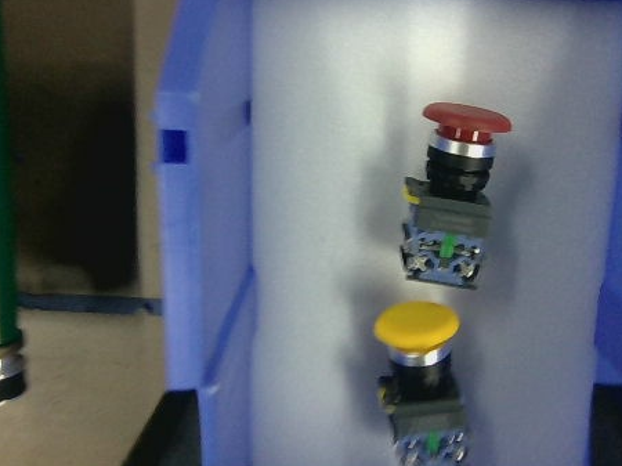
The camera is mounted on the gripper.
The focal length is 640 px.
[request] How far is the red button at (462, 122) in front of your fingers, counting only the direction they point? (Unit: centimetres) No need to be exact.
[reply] 13
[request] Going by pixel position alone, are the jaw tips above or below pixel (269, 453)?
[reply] above
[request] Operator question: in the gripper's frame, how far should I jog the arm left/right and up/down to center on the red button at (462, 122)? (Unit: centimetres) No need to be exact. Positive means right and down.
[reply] 4, -7
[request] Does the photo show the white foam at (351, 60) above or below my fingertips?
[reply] above
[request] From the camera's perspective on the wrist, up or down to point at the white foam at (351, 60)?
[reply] up
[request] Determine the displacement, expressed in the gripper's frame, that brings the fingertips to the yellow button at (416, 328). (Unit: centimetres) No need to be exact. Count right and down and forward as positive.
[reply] 2, 3, 15
